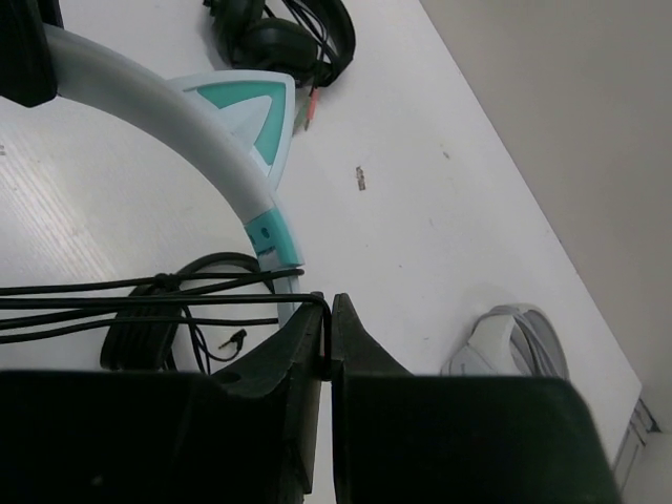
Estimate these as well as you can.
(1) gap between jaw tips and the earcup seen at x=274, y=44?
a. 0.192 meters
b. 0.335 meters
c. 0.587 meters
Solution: b.
